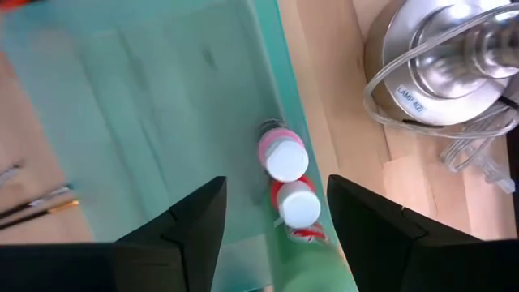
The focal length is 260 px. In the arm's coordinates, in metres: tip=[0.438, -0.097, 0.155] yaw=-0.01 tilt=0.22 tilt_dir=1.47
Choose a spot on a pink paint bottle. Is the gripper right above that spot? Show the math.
Pink paint bottle: at (281, 151)
Spot straight below the gripper: (272, 160)
Gap right in the picture ~ 0.005 m
Gap up in the picture ~ 0.006 m
Picture right, in the arm's axes = (cos(yaw), sin(yaw)) = (cos(-0.01), sin(-0.01)) = (1.000, -0.010)
Picture up, in the arm's axes = (-sin(yaw), cos(yaw)) = (0.010, 1.000)
Move = gap right * picture right + gap up * picture up = 0.005 * (1.000, -0.010) + 0.006 * (0.010, 1.000) = (0.005, 0.006) m
New position = tip + move = (0.438, -0.097) + (0.005, 0.006) = (0.443, -0.091) m
Length of the move = sqrt(0.005**2 + 0.006**2) = 0.008 m
Lined up (within 0.02 m)? 0.008 < 0.02, so yes
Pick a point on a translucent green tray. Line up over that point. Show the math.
Translucent green tray: at (157, 76)
Spot straight below the gripper: (272, 160)
Gap right in the picture ~ -0.103 m
Gap up in the picture ~ 0.061 m
Picture right, in the arm's axes = (cos(yaw), sin(yaw)) = (cos(-0.01), sin(-0.01)) = (1.000, -0.010)
Picture up, in the arm's axes = (-sin(yaw), cos(yaw)) = (0.010, 1.000)
Move = gap right * picture right + gap up * picture up = -0.103 * (1.000, -0.010) + 0.061 * (0.010, 1.000) = (-0.102, 0.062) m
New position = tip + move = (0.438, -0.097) + (-0.102, 0.062) = (0.336, -0.035) m
Length of the move = sqrt((-0.102)**2 + 0.062**2) = 0.119 m
Lined up before the move (within 0.02 m)? 0.119 >= 0.02, so no
